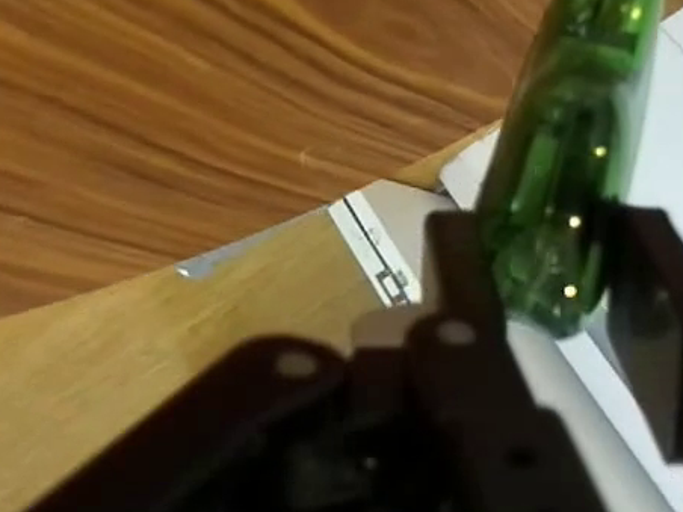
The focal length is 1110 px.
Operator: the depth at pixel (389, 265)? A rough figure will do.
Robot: 86in
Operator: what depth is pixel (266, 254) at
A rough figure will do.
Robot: 94in
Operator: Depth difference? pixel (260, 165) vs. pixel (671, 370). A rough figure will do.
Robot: 13in
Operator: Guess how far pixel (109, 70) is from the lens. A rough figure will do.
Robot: 15in
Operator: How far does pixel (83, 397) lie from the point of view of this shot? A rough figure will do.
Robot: 99in
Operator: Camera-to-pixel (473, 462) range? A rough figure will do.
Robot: 4in
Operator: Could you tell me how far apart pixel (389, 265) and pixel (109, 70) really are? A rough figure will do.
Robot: 71in
